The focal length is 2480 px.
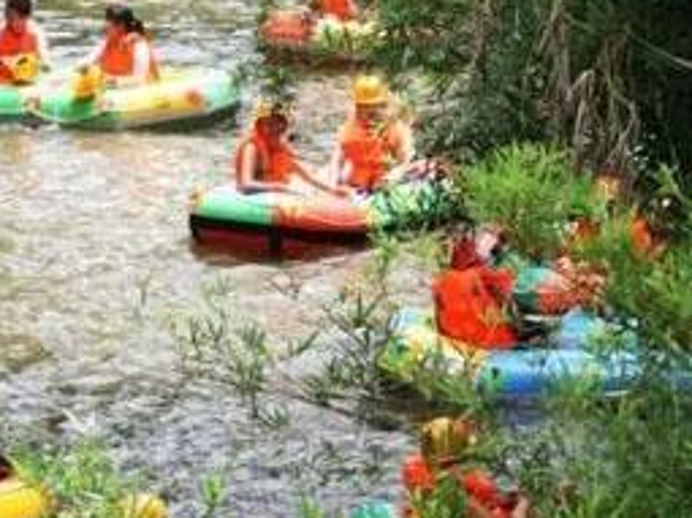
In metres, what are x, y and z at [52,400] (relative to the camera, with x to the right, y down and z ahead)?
(-1.44, 0.69, 12.14)

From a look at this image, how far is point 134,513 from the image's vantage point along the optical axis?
202 inches

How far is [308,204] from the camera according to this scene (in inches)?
573

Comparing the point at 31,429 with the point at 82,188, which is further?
the point at 82,188

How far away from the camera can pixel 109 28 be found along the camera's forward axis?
1813 cm

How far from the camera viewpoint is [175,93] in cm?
1758

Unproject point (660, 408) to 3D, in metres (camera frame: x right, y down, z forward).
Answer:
(0.68, 0.33, 5.46)

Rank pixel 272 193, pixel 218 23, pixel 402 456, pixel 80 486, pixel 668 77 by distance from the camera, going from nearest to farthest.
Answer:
pixel 80 486 < pixel 668 77 < pixel 402 456 < pixel 272 193 < pixel 218 23

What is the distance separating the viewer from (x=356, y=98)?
15.0 meters

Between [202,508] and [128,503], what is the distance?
575 cm

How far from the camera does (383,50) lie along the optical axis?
9.67 meters

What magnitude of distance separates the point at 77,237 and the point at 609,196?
29.0ft

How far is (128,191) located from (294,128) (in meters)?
1.63

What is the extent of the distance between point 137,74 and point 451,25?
857cm

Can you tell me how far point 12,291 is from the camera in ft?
45.5

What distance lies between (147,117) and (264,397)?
5.50m

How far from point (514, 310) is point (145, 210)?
5.69 metres

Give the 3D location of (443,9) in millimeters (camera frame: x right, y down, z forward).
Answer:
(361, -930, 9340)

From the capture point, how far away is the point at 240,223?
1455 centimetres

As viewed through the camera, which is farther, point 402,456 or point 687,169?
point 402,456

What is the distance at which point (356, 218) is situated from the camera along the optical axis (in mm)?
14559

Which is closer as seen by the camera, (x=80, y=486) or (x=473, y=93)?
(x=80, y=486)

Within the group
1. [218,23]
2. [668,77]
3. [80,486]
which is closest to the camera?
[80,486]
